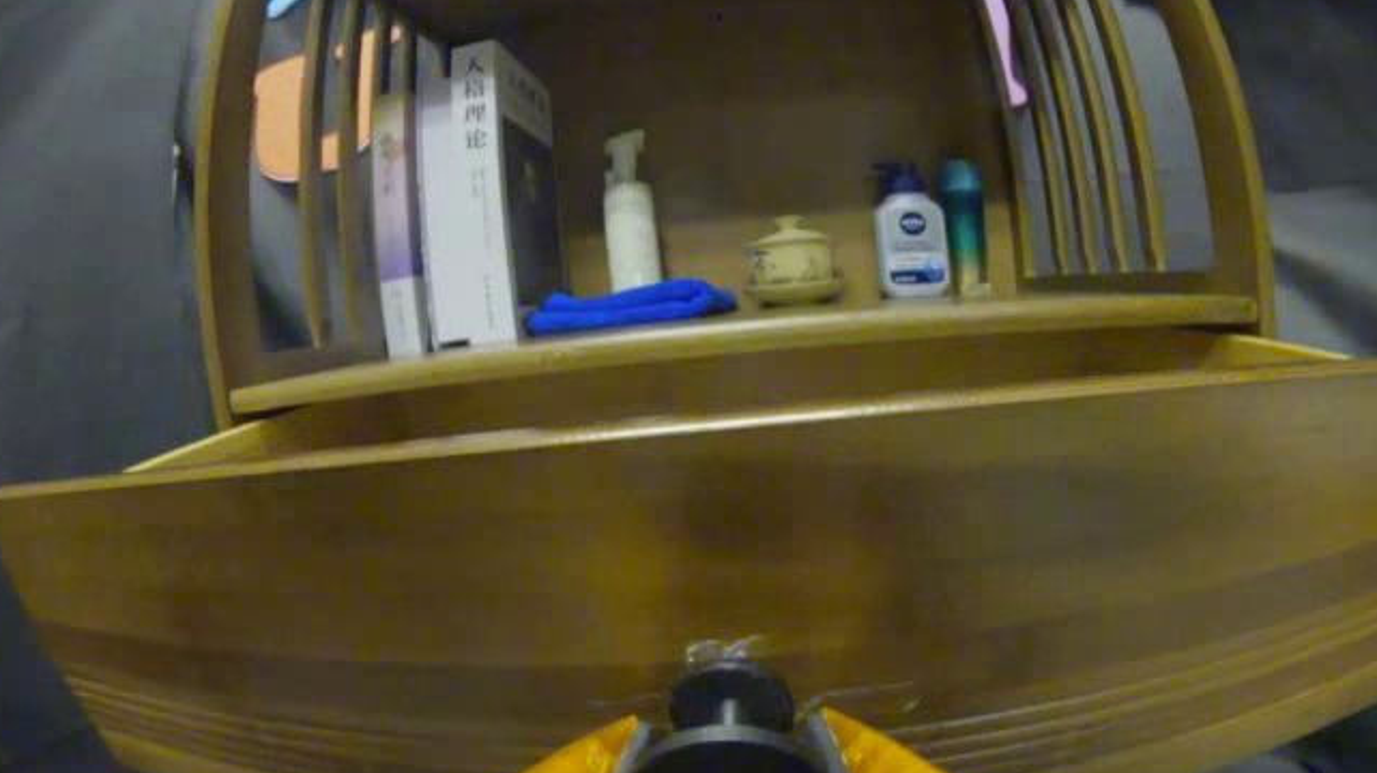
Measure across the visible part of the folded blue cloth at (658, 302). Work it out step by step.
Physical span ≈ 14.9 cm
Opposite edges: (528, 318), (732, 294)
Span in pixels = √((732 - 528)² + (318 - 294)²) = 205 px
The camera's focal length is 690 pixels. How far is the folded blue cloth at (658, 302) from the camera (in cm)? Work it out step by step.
Distance from the camera = focal length · physical span / span in pixels = 690 · 14.9 / 205 = 50.2 cm
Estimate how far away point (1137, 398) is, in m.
0.110
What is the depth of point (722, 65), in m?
0.552
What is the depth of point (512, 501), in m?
0.116
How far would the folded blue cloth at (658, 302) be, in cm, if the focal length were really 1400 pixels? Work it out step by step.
Distance from the camera = focal length · physical span / span in pixels = 1400 · 14.9 / 205 = 101.8 cm
